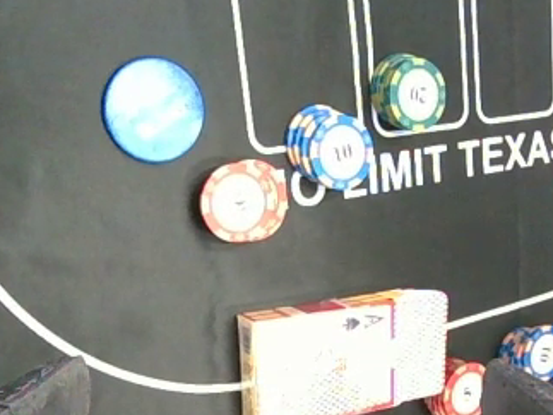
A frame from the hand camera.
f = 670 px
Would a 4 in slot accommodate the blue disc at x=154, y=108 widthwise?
yes
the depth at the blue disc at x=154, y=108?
About 32.0 cm.
